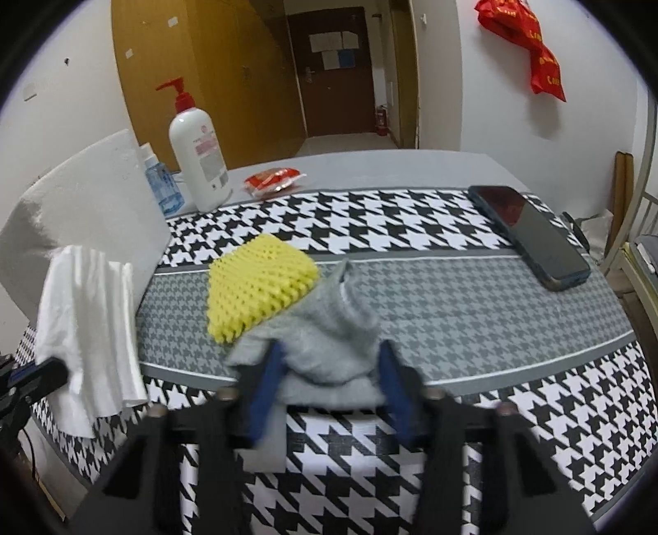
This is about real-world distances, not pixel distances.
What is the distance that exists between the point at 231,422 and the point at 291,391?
53 millimetres

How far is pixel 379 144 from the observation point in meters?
2.780

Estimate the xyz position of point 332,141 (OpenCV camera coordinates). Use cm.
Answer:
(3.5, -187.7, 305.8)

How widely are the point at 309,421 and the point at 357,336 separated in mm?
55

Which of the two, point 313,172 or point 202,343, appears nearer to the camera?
point 202,343

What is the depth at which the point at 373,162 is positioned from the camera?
35.6 centimetres

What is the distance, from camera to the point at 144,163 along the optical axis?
0.899 feet

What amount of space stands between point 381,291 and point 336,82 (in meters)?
3.751

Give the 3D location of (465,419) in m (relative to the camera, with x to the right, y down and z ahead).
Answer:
(0.044, 0.045, 0.064)

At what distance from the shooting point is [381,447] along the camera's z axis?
106mm

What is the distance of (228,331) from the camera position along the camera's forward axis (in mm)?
135

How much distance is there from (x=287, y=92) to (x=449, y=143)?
2.276 m

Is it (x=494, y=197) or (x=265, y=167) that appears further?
(x=265, y=167)

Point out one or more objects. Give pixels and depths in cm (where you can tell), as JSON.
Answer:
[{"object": "red packet", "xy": [274, 179], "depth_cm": 29.6}, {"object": "lotion pump bottle", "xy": [198, 161], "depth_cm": 26.4}, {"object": "yellow foam net", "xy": [259, 288]}, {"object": "small blue bottle", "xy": [158, 185], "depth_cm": 31.2}, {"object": "grey cloth", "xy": [329, 338], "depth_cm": 12.0}, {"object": "dark phone", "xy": [531, 235], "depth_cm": 18.4}]

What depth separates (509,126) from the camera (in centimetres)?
82.7

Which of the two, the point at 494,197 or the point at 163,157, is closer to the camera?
the point at 494,197

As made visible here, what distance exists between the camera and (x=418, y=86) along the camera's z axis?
1.372 metres

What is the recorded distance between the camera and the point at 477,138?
923mm
